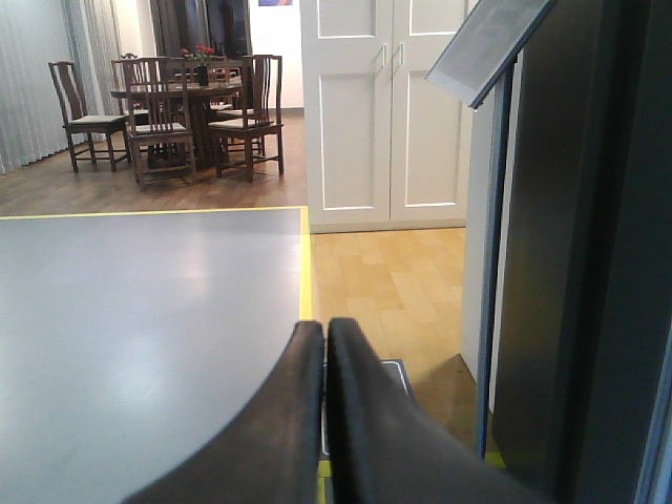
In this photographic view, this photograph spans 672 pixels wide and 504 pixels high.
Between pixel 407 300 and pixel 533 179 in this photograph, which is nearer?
pixel 533 179

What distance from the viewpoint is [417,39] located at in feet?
8.553

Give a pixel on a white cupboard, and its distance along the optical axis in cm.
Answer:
[383, 105], 272.3 cm

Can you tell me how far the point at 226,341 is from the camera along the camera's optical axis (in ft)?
6.481

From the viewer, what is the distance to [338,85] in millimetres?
2681

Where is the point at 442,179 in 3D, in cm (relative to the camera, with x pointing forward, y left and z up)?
(288.5, -66.5, 30.6)

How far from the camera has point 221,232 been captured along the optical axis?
3.069 m

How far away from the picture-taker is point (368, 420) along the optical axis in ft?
0.252

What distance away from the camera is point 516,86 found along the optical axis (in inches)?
43.75

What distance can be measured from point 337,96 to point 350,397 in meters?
2.722

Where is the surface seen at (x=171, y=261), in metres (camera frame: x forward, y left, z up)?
(2.621, 0.768, -0.143)

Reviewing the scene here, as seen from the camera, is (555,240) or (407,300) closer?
(555,240)

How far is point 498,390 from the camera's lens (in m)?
1.307

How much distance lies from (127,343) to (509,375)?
1.418 meters

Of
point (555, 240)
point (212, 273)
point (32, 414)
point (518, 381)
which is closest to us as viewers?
point (555, 240)

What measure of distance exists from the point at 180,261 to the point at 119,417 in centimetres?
106.3

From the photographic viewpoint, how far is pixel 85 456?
1.482 meters

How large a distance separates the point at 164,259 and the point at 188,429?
1.290 meters
